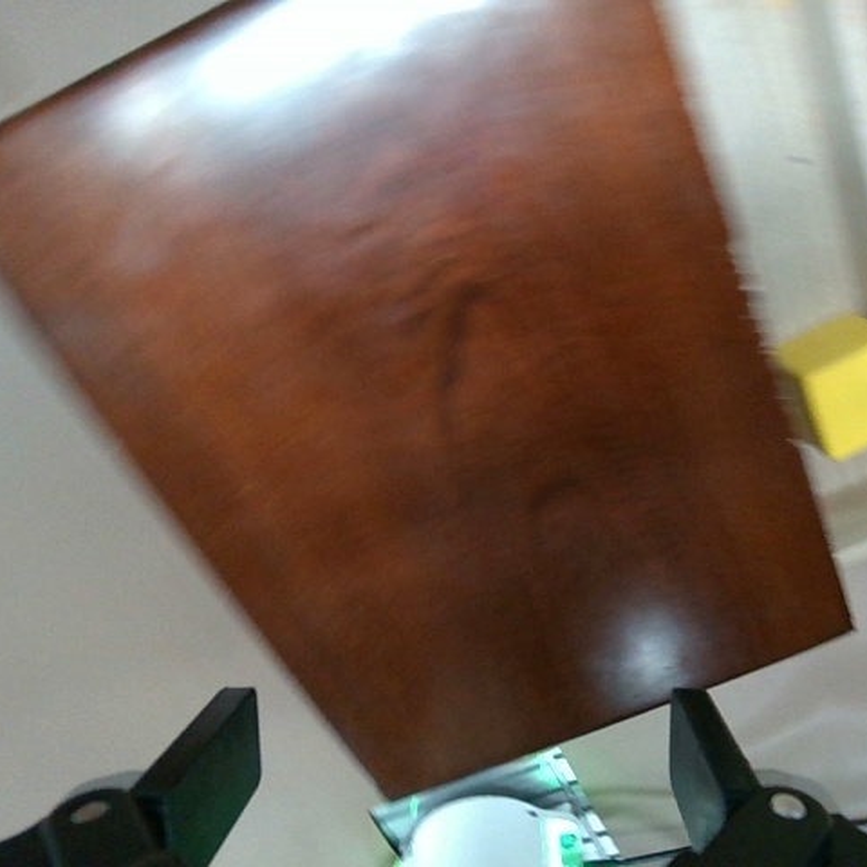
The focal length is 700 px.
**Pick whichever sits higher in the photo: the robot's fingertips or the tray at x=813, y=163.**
In the photo, the tray at x=813, y=163 appears higher than the robot's fingertips.

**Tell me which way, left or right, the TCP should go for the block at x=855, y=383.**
To line up with the block at x=855, y=383, the gripper must shift right.

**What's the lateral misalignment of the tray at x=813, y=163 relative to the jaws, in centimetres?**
The side offset from the fingertips to the tray at x=813, y=163 works out to 16 centimetres right.

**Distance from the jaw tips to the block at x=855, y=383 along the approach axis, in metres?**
For the fingertips to be even with the block at x=855, y=383, the arm must advance 0.18 metres.

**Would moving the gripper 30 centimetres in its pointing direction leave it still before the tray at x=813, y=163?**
No.

